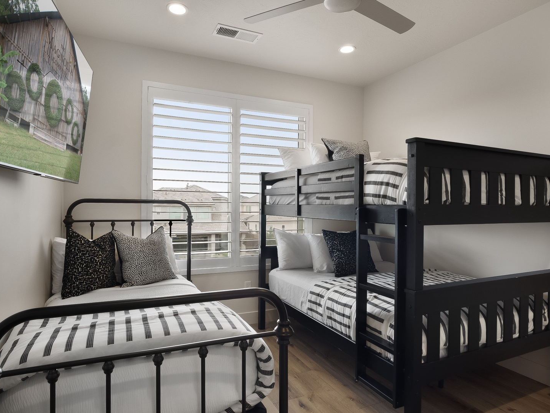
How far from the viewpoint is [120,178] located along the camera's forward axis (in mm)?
2847

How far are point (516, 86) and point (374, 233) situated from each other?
1.77 metres

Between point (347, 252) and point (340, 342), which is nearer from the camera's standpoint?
point (340, 342)

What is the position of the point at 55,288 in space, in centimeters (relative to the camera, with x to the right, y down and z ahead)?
(-140, 52, 213)

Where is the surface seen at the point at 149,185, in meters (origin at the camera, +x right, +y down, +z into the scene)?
(-1.09, -0.18, 2.94)

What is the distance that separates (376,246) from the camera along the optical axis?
11.3 feet

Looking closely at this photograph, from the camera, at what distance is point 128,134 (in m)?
2.88

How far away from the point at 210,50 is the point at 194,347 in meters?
2.66

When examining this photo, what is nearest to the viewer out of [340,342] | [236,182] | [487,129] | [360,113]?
[340,342]

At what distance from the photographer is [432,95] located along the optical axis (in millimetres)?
3112

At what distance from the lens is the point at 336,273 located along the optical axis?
276 centimetres

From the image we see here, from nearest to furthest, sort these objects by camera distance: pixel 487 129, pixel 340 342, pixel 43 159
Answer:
pixel 43 159 < pixel 340 342 < pixel 487 129

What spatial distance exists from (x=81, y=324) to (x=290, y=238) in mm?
2004

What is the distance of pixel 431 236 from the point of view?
310 cm

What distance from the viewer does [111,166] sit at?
2.82 m

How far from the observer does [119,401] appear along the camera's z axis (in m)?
1.18

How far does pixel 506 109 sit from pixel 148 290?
2.82m

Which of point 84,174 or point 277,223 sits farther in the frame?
point 277,223

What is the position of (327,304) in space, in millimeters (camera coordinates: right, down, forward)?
(356, 664, 2307)

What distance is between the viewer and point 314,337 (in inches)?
110

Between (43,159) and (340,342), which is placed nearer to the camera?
(43,159)

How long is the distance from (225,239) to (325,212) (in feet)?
3.97

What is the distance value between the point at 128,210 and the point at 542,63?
128 inches
